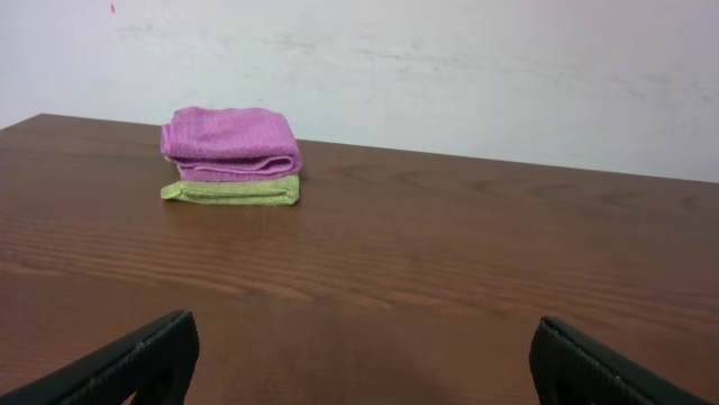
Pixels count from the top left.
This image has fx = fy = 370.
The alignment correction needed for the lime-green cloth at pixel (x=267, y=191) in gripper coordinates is 11.3 cm to the left and 10.8 cm down.
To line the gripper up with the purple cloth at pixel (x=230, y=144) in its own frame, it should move 15.5 cm to the left and 5.5 cm down.
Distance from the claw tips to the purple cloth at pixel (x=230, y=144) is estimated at 38.3 cm.
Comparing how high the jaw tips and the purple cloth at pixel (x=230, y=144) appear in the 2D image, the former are lower.
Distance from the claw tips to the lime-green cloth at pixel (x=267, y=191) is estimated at 36.4 cm.
